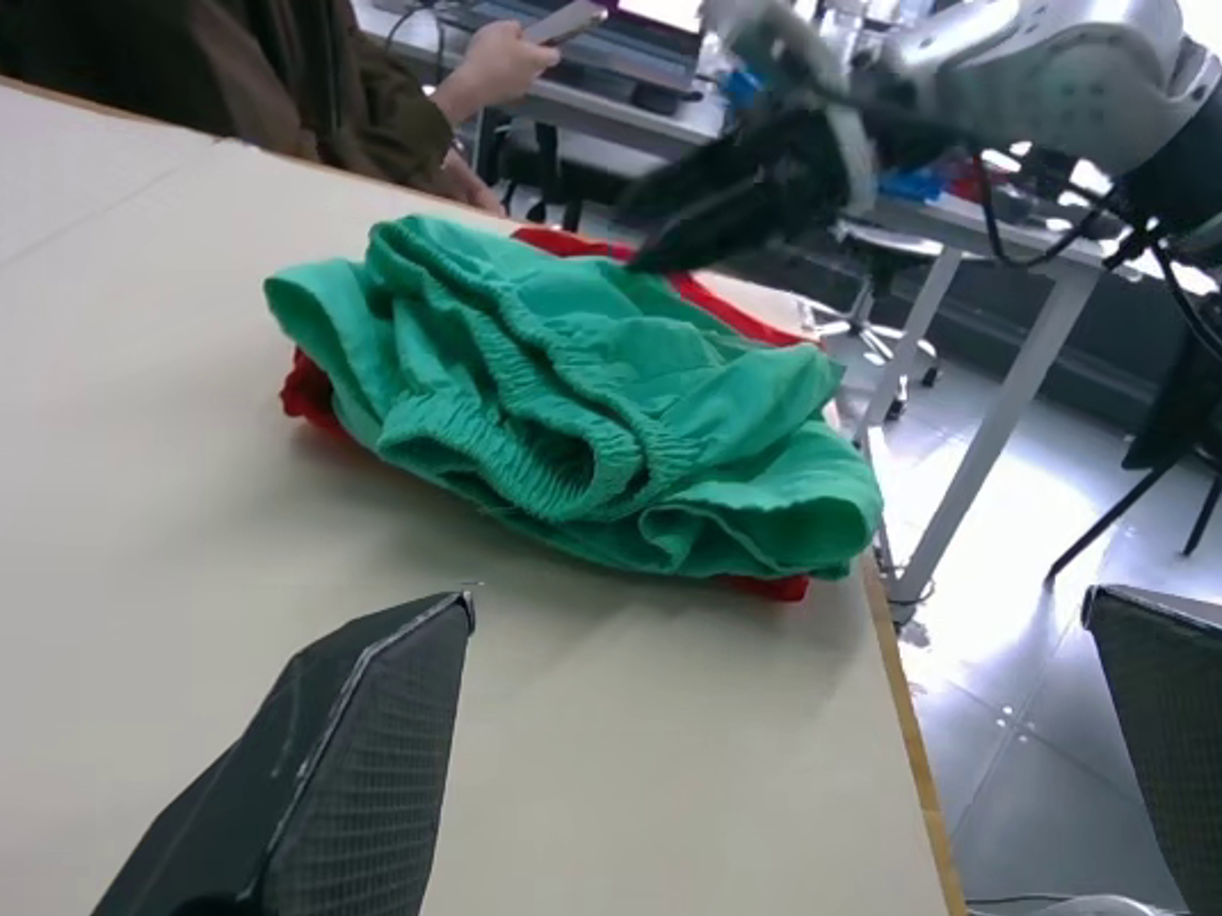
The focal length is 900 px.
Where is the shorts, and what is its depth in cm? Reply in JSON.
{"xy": [592, 389], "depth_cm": 30.7}
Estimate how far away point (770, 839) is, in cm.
23.9
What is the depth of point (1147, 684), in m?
0.089
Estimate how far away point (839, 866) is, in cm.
23.9
